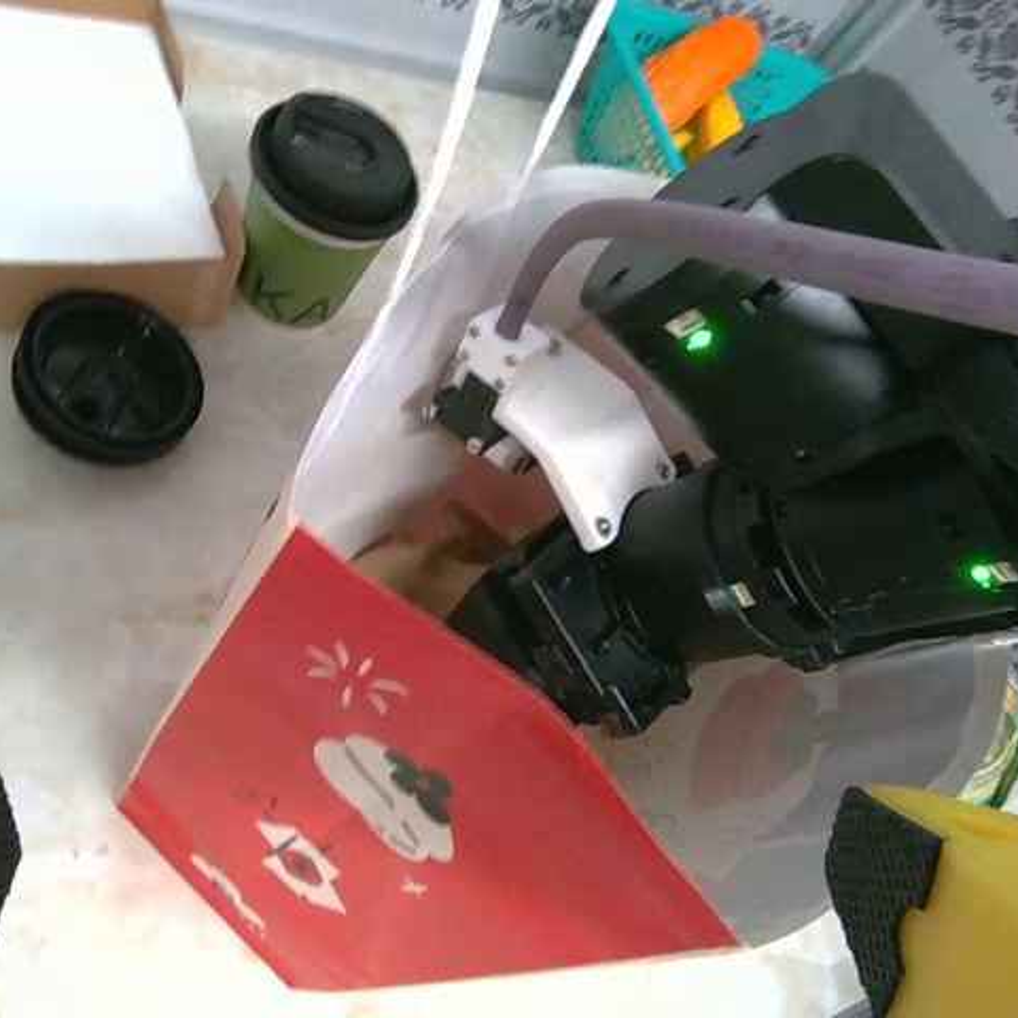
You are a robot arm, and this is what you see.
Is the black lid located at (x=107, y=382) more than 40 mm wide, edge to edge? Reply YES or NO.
YES
